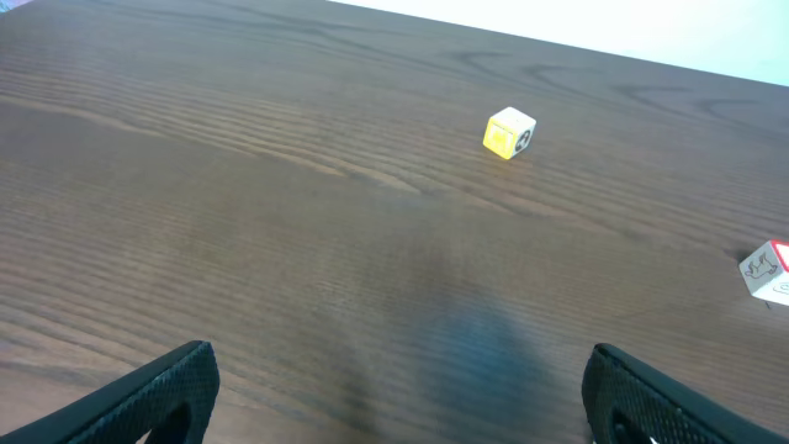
With the gripper as reference, the cube near (511, 125) sits to the right.
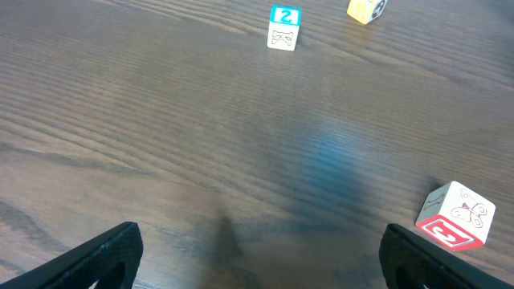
With the gripper as reference, the block near (454, 220) sits to the right.
